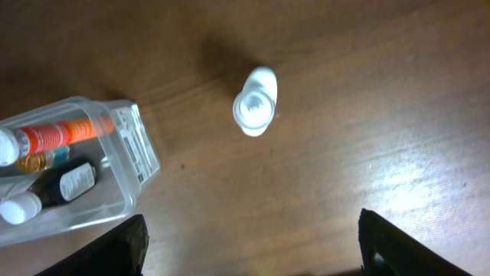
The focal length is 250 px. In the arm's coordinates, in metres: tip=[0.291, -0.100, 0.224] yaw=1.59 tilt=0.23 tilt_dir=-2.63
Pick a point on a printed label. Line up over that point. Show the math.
Printed label: at (77, 181)
Where the gripper would land: (263, 123)
Error right in the image: about -0.244 m
Error up in the image: about -0.077 m
Image right, in the arm's axes = (cos(yaw), sin(yaw)) = (cos(1.59), sin(1.59)) = (-0.019, 1.000)
Image up, in the arm's axes = (-sin(yaw), cos(yaw)) = (-1.000, -0.019)
Move = error right * image right + error up * image up = -0.244 * (-0.019, 1.000) + (-0.077) * (-1.000, -0.019) = (0.082, -0.243) m
Goal = tip + move = (0.291, -0.100) + (0.082, -0.243) = (0.373, -0.343) m
Distance to move = sqrt(0.082^2 + (-0.243)^2) = 0.256 m
Lined up before the move (within 0.02 m)? 0.256 >= 0.02, so no
